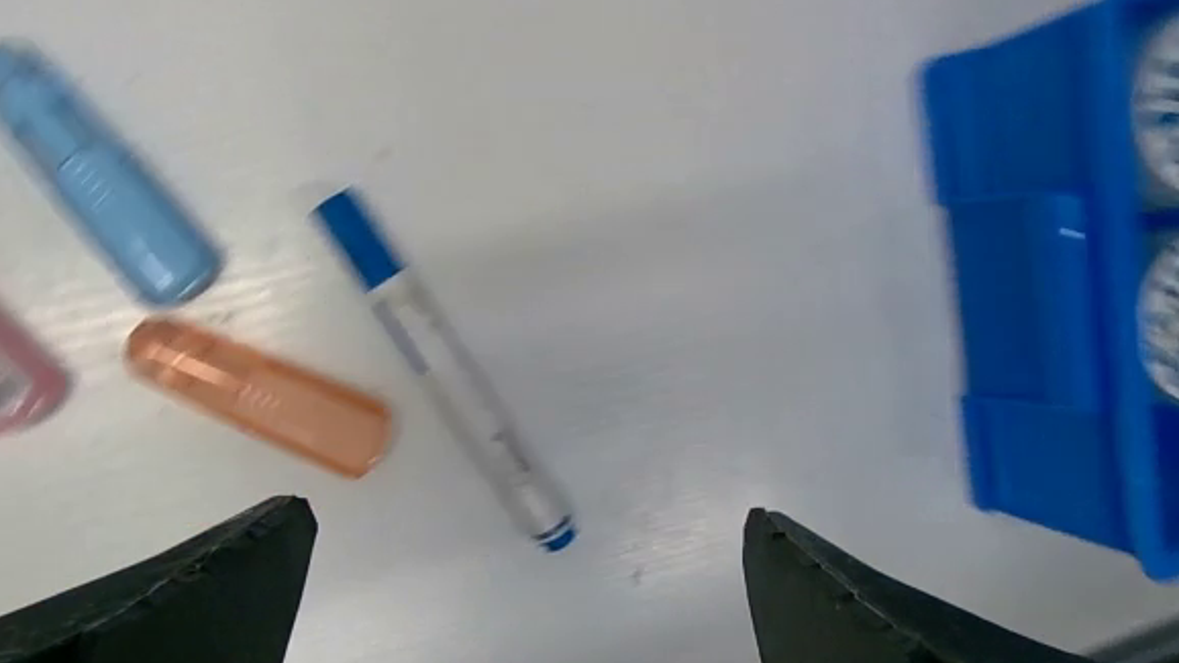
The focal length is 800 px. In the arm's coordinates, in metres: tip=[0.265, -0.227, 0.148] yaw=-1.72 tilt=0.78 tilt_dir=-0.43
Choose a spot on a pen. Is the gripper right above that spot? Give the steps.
Pen: at (466, 398)
Going straight down, the gripper lands at: (433, 424)
Offset right in the image ~ 0.011 m
Offset up in the image ~ 0.009 m
Image right, in the arm's axes = (cos(yaw), sin(yaw)) = (cos(-1.72), sin(-1.72)) = (-0.149, -0.989)
Image up, in the arm's axes = (-sin(yaw), cos(yaw)) = (0.989, -0.149)
Move = offset right * image right + offset up * image up = 0.011 * (-0.149, -0.989) + 0.009 * (0.989, -0.149) = (0.007, -0.012) m
Target = tip + move = (0.265, -0.227) + (0.007, -0.012) = (0.272, -0.239) m
Distance to move = sqrt(0.007**2 + (-0.012)**2) = 0.014 m
Lined up (within 0.02 m)? 0.014 < 0.02, so yes
